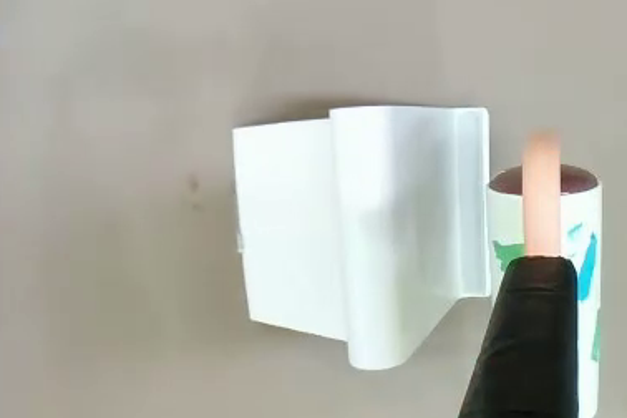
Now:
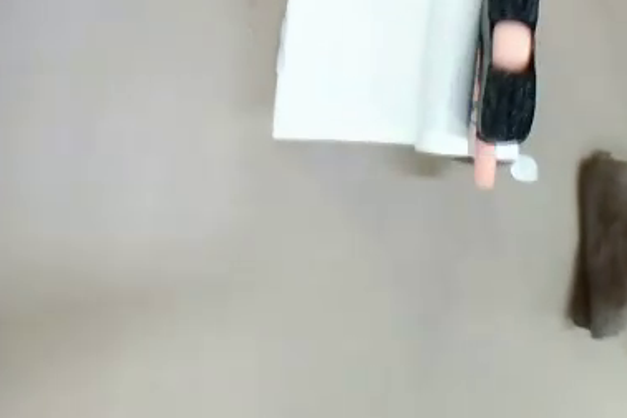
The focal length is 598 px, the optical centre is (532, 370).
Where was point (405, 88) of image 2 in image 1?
[335, 281]
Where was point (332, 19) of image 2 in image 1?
[269, 195]
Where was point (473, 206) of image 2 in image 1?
hidden
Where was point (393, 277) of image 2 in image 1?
out of view
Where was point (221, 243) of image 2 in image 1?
out of view
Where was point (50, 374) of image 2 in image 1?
out of view
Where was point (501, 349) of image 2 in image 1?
out of view
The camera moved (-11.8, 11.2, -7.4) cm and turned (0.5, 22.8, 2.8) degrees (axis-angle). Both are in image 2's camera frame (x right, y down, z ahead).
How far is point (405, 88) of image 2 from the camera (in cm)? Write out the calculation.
In image 1: (335, 281)
Lens distortion: too large to triangulate
Depth ≈ 27.7 cm
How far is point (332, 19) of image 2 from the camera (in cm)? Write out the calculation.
In image 1: (269, 195)
Lens distortion: too large to triangulate
Depth ≈ 26.8 cm
